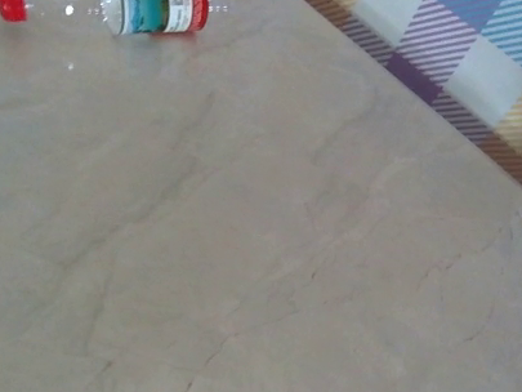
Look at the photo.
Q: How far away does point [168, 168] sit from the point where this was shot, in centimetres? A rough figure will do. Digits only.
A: 45
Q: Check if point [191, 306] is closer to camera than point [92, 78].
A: yes
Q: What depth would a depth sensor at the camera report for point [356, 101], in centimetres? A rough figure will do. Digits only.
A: 59
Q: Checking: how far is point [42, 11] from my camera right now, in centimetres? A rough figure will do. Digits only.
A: 54
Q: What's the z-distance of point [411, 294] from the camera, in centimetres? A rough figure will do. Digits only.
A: 43
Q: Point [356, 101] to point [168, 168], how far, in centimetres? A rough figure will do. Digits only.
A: 25
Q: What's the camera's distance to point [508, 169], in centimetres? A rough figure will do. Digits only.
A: 66
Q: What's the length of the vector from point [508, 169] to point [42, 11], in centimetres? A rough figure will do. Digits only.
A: 58
